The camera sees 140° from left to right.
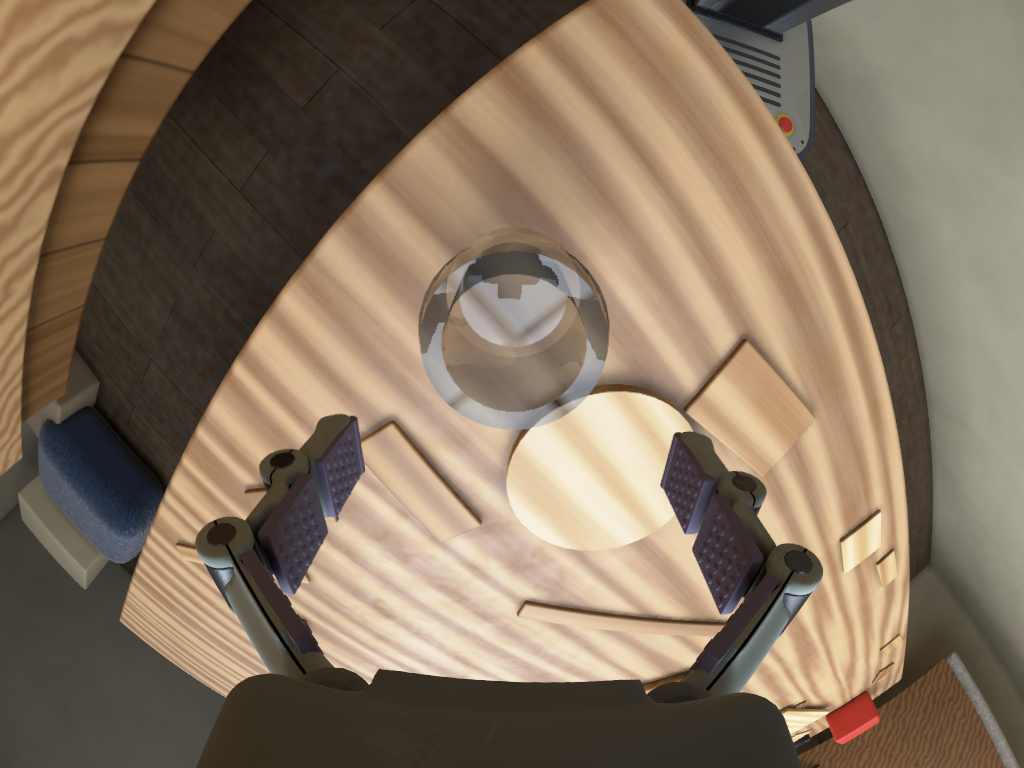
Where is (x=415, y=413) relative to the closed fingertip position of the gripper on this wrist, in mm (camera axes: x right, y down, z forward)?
(-79, 1, 193)

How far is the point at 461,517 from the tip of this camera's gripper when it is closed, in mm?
253

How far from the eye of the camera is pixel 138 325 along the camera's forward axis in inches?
40.15

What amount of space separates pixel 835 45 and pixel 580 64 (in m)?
1.01

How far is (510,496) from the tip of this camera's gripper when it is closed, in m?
0.22

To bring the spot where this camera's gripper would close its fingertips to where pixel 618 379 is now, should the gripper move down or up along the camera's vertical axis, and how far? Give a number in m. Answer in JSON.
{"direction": "up", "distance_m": 0.027}

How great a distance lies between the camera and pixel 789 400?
0.32 meters

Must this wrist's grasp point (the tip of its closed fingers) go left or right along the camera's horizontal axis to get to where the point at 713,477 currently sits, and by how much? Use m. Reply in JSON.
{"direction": "right", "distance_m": 0.057}

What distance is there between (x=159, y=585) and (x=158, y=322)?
95.3 cm

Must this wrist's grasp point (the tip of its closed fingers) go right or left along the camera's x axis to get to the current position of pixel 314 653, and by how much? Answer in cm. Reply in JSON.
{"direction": "left", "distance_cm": 3.8}

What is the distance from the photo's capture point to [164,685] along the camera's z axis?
4.478 feet

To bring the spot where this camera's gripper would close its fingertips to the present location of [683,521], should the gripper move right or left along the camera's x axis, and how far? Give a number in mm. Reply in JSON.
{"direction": "right", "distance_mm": 52}

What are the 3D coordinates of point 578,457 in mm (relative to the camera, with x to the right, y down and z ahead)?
(54, 59, 332)

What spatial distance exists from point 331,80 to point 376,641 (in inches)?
46.13

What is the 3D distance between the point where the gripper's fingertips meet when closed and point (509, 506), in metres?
0.25

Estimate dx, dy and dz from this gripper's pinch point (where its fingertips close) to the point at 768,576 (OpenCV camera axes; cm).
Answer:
(5.5, 1.9, -6.5)

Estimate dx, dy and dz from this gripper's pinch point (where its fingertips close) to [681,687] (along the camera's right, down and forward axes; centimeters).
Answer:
(2.7, 2.6, -8.7)

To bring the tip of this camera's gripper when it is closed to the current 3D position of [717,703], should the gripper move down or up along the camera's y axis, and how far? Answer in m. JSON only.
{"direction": "down", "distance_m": 0.018}

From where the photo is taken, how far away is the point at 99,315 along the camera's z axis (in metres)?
1.00

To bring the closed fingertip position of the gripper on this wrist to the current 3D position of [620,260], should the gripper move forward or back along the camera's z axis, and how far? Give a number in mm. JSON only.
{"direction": "forward", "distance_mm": 143}
